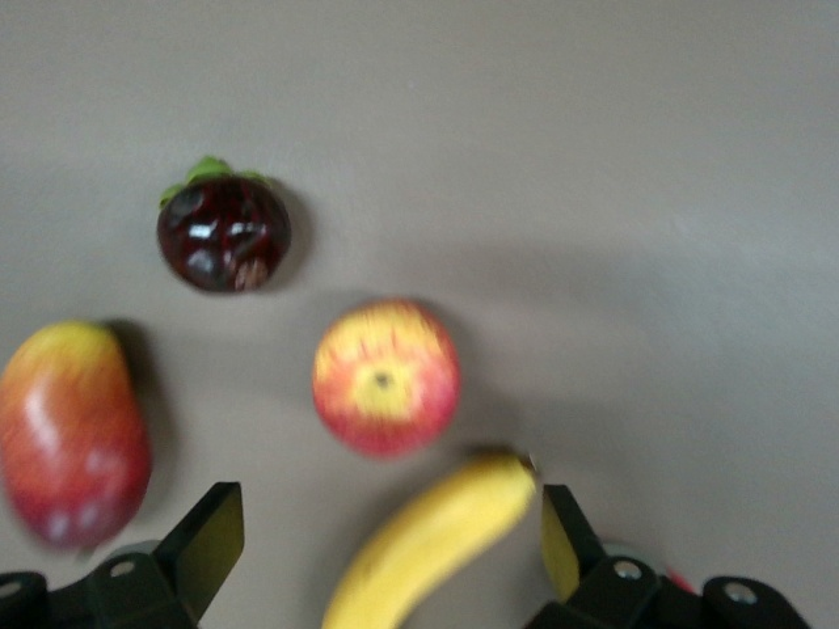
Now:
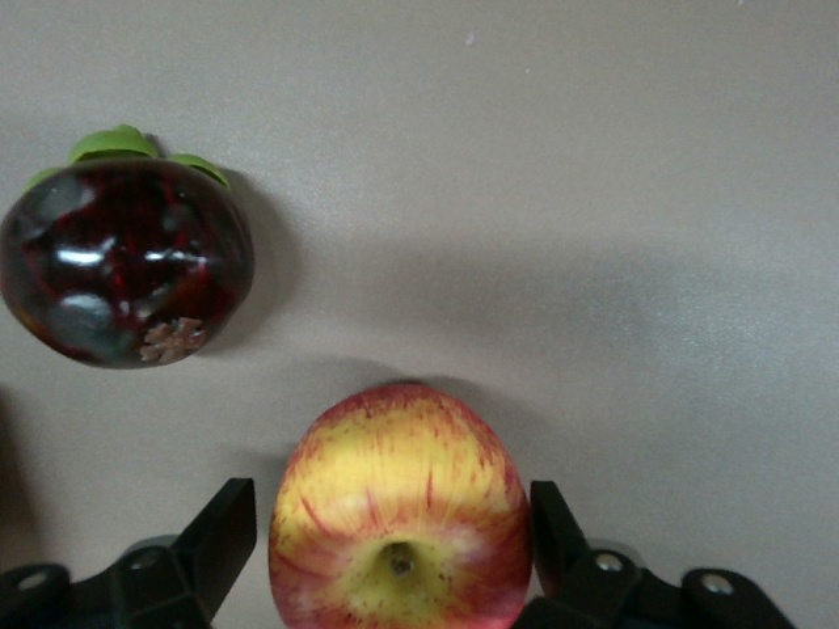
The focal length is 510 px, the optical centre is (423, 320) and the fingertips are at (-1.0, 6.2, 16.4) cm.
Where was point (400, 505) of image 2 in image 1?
[378, 346]
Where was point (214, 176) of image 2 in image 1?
[264, 183]
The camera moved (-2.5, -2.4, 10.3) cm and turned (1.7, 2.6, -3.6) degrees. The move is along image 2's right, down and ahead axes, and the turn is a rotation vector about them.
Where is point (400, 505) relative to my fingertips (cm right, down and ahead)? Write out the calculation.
In image 1: (378, 346)
Lens distortion: small
Without the rotation = (378, 346) rotated by (-1.7, -2.6, 3.6) degrees = (352, 358)
Shift in y = 358 - 505 = -147 px
Pixels from centre = 358 - 320 = 38 px
Depth = (focal length * move down - pixels from centre * move ahead) / shift = (510 * (-2.4) - 38 * 10.3) / (-147) = (-1224 - 391.4) / (-147) = -1615.4 / (-147) = 11.0 cm
Right of the camera = (x - centre x) * depth / focal length = (400 - 423) * 11.0 / 510 = -0.5 cm
Down from the camera = (y - centre y) * depth / focal length = (505 - 320) * 11.0 / 510 = 4.0 cm
Offset = (right, down, depth) - fingertips = (-0.5, 4.0, 11.0) - (-1.0, 6.2, 16.4) = (0.5, -2.2, -5.4) cm
Would closing now pinch that exact spot? no
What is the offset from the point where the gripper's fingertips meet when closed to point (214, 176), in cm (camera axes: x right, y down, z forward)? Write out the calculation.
In image 1: (264, 183)
Lens distortion: small
Without the rotation = (264, 183) rotated by (-1.7, -2.6, 3.6) degrees = (248, 187)
Shift in x = 248 - 214 = 34 px
Pixels from centre = 248 - 423 = -175 px
Depth = (focal length * move right - pixels from centre * move ahead) / shift = (510 * (-2.5) - (-175) * 10.3) / 34 = (-1275 - (-1802.5)) / 34 = 527.5 / 34 = 15.5 cm
Right of the camera = (x - centre x) * depth / focal length = (214 - 423) * 15.5 / 510 = -6.4 cm
Down from the camera = (y - centre y) * depth / focal length = (176 - 320) * 15.5 / 510 = -4.4 cm
Offset = (right, down, depth) - fingertips = (-6.4, -4.4, 15.5) - (-1.0, 6.2, 16.4) = (-5.4, -10.6, -0.9) cm
Would closing now pinch that exact spot? no
